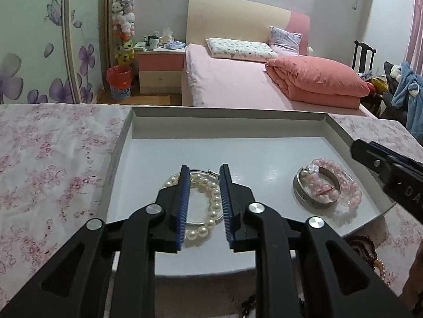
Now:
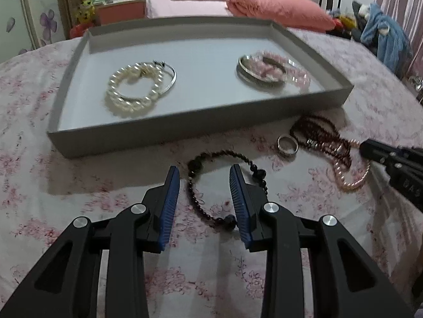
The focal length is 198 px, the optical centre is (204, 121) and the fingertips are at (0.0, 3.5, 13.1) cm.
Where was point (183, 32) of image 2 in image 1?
[237, 126]
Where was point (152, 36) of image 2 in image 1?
[203, 129]
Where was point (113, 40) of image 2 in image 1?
[160, 126]
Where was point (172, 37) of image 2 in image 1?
[224, 132]
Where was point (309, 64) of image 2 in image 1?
[359, 170]
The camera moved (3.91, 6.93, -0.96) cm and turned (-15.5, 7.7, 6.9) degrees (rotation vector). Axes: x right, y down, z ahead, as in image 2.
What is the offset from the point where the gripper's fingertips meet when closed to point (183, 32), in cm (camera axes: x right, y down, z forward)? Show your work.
Same point in image 1: (237, 126)
Lens distortion: too large to triangulate
Depth by eye ≈ 28.9 cm
Right of the camera ≈ -3.3 cm
Down from the camera ≈ -14.1 cm
From the fingertips = (right, down, depth) - fingertips = (-3.3, -14.1, 28.9) - (0.0, 3.5, 13.1) = (-3.3, -17.6, 15.8) cm
Between the fingers? no
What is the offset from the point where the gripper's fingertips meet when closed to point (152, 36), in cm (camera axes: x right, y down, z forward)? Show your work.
Same point in image 1: (203, 129)
Lens distortion: too large to triangulate
Depth by eye ≈ 27.5 cm
Right of the camera ≈ -8.0 cm
Down from the camera ≈ -12.9 cm
From the fingertips = (right, down, depth) - fingertips = (-8.0, -12.9, 27.5) - (0.0, 3.5, 13.1) = (-8.0, -16.4, 14.4) cm
Between the fingers? no
